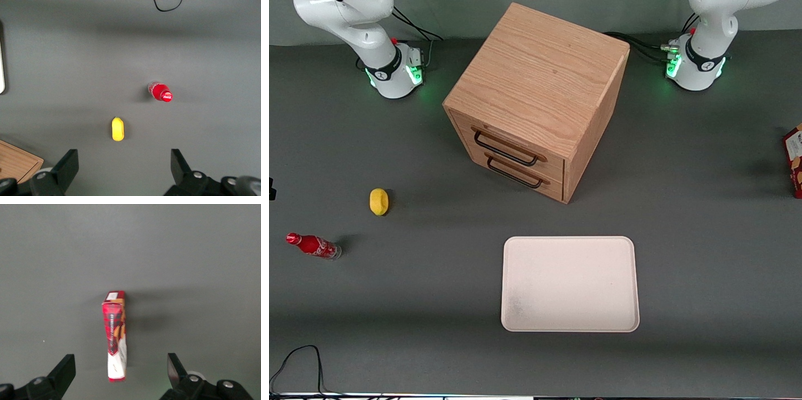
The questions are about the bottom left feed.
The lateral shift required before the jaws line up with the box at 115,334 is 2 centimeters left.
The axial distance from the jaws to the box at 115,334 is 18 centimeters.
